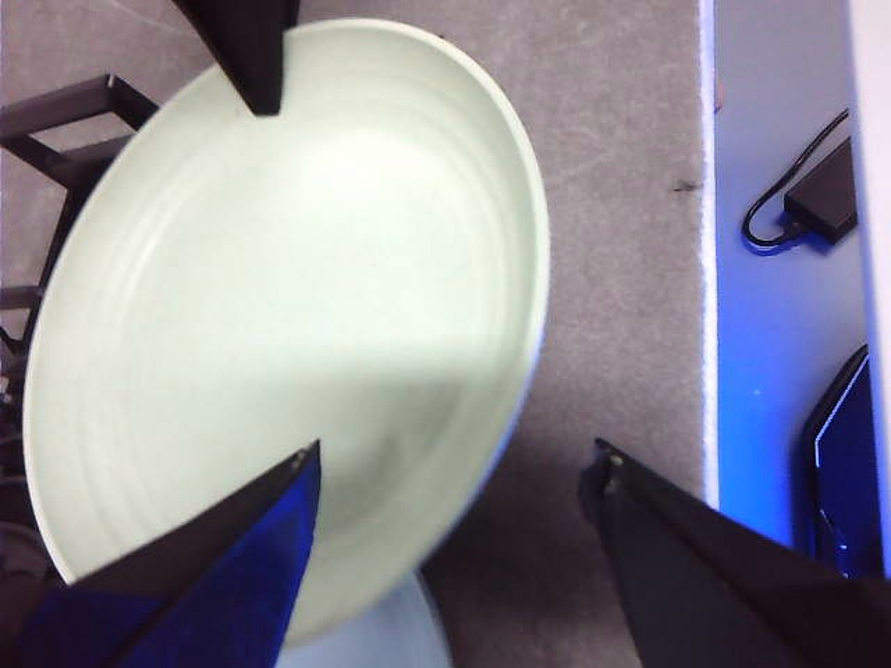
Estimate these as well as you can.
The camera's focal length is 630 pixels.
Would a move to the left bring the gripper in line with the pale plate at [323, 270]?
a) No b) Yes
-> b) Yes
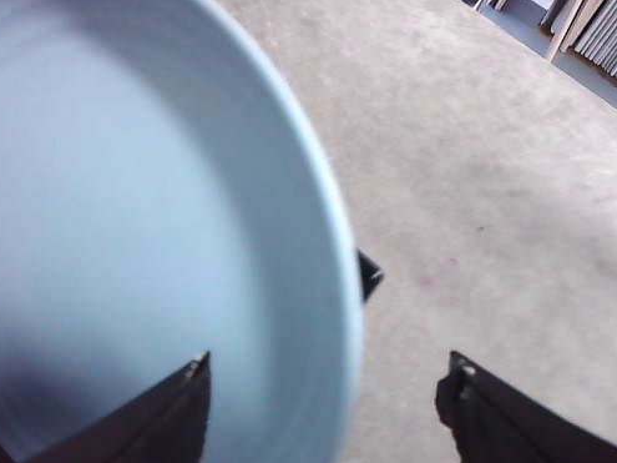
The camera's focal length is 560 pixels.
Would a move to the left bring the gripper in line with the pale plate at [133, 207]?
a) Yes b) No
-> a) Yes
